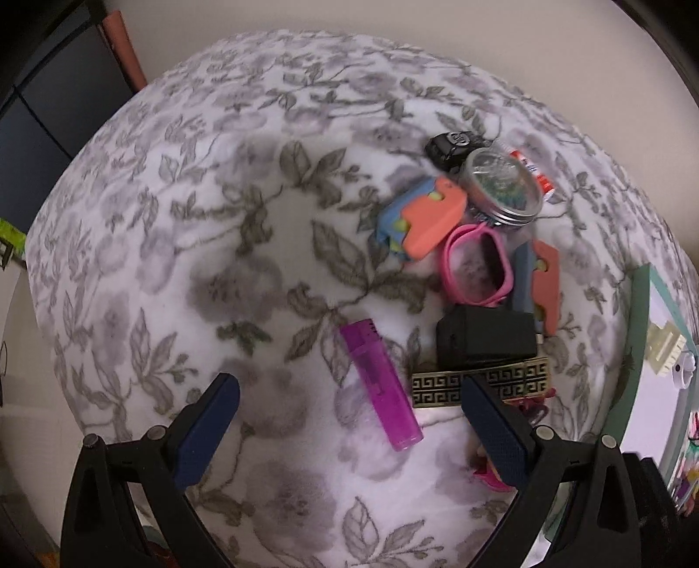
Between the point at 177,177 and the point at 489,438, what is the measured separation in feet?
1.01

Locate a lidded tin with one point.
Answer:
(503, 188)

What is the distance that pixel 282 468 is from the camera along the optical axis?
0.14 m

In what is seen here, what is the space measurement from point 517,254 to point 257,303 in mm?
186

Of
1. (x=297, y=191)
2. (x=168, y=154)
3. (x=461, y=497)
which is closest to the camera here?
(x=461, y=497)

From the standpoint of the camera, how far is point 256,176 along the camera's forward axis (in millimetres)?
200

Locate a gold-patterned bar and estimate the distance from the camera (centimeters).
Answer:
(505, 382), 12.0 centimeters

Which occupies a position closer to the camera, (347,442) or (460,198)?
(347,442)

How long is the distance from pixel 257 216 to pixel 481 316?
166mm

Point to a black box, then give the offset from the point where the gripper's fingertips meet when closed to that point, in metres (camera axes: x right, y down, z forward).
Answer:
(485, 337), offset (0.068, -0.017, -0.010)

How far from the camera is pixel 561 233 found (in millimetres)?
183

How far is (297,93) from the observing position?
239 mm

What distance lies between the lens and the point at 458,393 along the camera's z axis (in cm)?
13.0

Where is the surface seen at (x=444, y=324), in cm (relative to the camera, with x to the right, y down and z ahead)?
(5.5, 1.4, 14.8)

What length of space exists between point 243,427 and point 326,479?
0.198ft

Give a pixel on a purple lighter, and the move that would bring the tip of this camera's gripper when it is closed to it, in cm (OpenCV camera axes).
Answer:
(380,385), offset (1.8, 1.2, 1.3)

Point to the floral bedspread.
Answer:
(245, 245)

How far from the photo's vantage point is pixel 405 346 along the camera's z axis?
0.525 feet

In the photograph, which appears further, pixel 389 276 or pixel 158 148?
pixel 158 148

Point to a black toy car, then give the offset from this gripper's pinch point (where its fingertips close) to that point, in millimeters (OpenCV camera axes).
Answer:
[455,147], offset (85, -157, 46)

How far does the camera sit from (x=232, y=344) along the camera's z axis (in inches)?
6.34

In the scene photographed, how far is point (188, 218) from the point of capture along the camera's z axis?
190mm

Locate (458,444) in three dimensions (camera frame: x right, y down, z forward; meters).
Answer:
(0.070, 0.091, 0.142)
